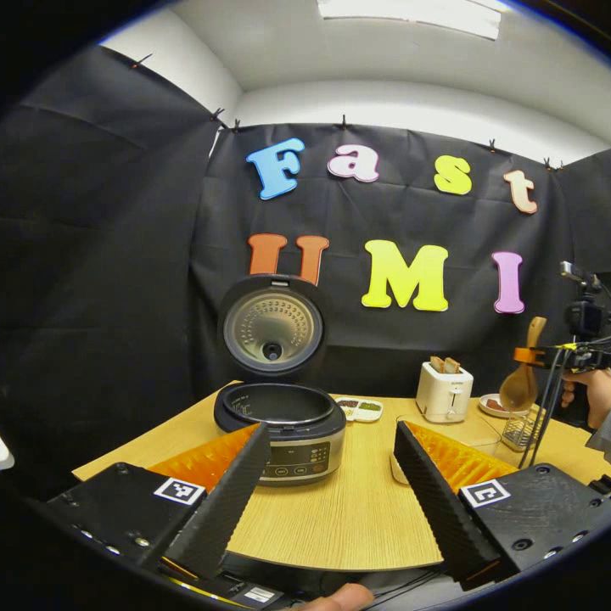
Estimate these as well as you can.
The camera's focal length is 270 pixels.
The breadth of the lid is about 212 mm.
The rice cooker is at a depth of 368 mm.
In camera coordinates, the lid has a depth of 540 mm.
